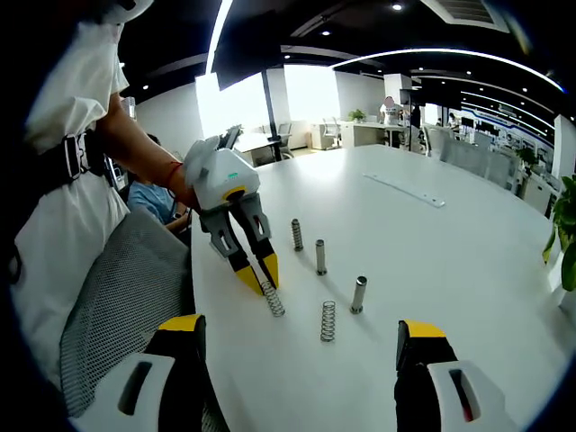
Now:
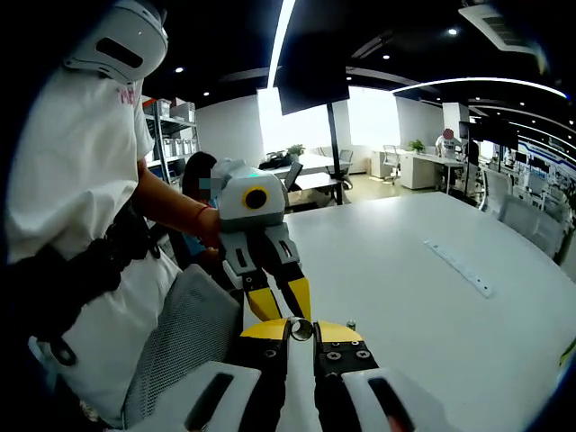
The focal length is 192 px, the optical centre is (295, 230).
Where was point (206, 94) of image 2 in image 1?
[146, 87]
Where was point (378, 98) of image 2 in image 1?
[317, 73]
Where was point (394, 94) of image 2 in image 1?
[334, 68]
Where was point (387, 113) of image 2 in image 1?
[326, 87]
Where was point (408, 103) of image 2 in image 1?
[348, 76]
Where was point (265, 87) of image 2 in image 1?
[203, 74]
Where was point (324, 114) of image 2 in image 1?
[262, 94]
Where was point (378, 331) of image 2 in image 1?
[332, 240]
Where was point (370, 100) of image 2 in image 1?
[309, 76]
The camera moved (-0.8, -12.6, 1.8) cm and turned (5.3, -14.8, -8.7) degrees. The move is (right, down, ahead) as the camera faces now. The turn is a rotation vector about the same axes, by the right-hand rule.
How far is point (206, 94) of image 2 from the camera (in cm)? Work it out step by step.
Same point in image 1: (146, 87)
Lens distortion: too large to triangulate
Depth by eye: about 318.9 cm
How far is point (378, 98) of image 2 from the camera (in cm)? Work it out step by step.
Same point in image 1: (317, 73)
Lens distortion: too large to triangulate
Depth by eye: about 378.2 cm
